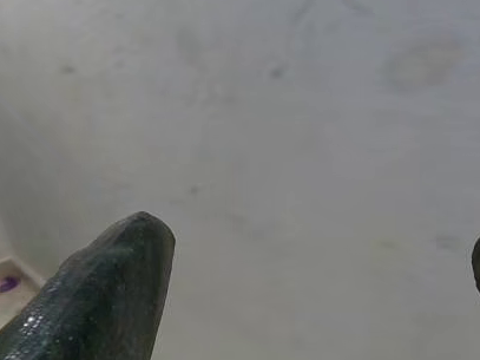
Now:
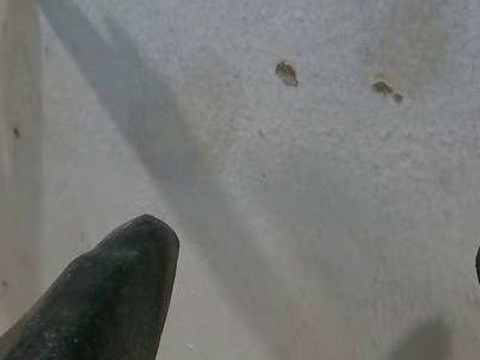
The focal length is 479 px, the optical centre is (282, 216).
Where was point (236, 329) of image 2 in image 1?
[427, 167]
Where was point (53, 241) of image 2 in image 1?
[276, 139]
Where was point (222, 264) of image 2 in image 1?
[427, 128]
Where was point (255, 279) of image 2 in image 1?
[449, 132]
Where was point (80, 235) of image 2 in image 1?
[309, 129]
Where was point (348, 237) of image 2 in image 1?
out of view
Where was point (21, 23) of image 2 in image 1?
out of view
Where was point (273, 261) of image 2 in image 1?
[464, 119]
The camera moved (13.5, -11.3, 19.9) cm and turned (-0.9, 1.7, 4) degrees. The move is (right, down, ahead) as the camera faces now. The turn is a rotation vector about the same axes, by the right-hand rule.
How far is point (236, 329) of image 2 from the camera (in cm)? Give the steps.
In image 1: (427, 167)
Lens distortion: small
Without the rotation = (427, 167) rotated by (0.9, -1.7, -4) degrees = (408, 150)
Parallax in y = 150 - 329 = -179 px
Pixels from centre = 150 - 216 = -66 px
Depth = (focal length * move down - pixels from centre * move ahead) / parallax = (479 * (-11.3) - (-66) * 19.9) / (-179) = (-5412.7 - (-1313.4)) / (-179) = -4099.3 / (-179) = 22.9 cm
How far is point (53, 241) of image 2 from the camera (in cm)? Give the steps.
In image 1: (276, 139)
Lens distortion: small
Without the rotation = (276, 139) rotated by (0.9, -1.7, -4) degrees = (256, 132)
Parallax in x = 256 - 53 = 203 px
Pixels from centre = 256 - 282 = -26 px
Depth = (focal length * move right - pixels from centre * move ahead) / parallax = (479 * 13.5 - (-26) * 19.9) / 203 = (6466.5 - (-517.4)) / 203 = 6983.9 / 203 = 34.4 cm
